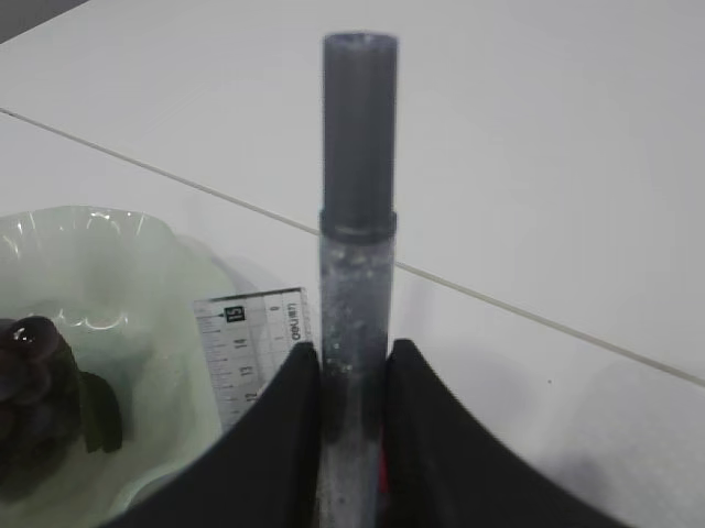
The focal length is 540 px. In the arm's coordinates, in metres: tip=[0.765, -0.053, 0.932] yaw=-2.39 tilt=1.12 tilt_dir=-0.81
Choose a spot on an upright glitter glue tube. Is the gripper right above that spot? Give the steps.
Upright glitter glue tube: pixel (358, 187)
Where the gripper would land: (349, 357)
Error right in the picture: about 0.003 m
Error up in the picture: about 0.007 m
Picture right, in the arm's axes = (cos(yaw), sin(yaw)) = (cos(-2.39), sin(-2.39)) = (-0.731, -0.683)
Picture up, in the arm's axes = (-sin(yaw), cos(yaw)) = (0.683, -0.731)
Move = error right * picture right + error up * picture up = 0.003 * (-0.731, -0.683) + 0.007 * (0.683, -0.731) = (0.003, -0.007) m
Target = tip + move = (0.765, -0.053) + (0.003, -0.007) = (0.768, -0.060) m
Length of the move = sqrt(0.003^2 + (-0.007)^2) = 0.008 m
Lined up (within 0.02 m)? 0.008 < 0.02, so yes
